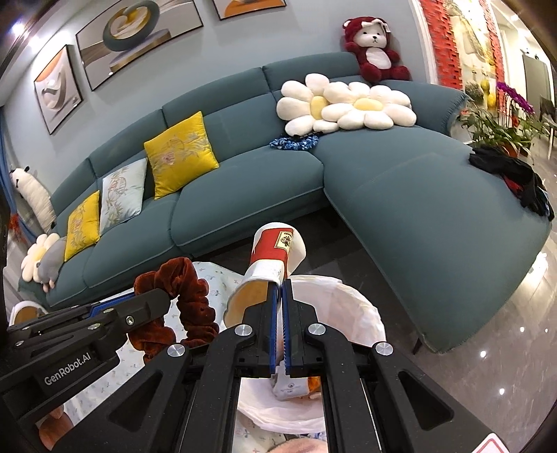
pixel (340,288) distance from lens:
33.1 cm
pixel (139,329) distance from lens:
10.9 cm
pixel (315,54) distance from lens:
110.2 cm
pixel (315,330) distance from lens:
7.8 cm
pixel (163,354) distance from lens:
6.2 cm
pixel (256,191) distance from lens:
84.2 cm
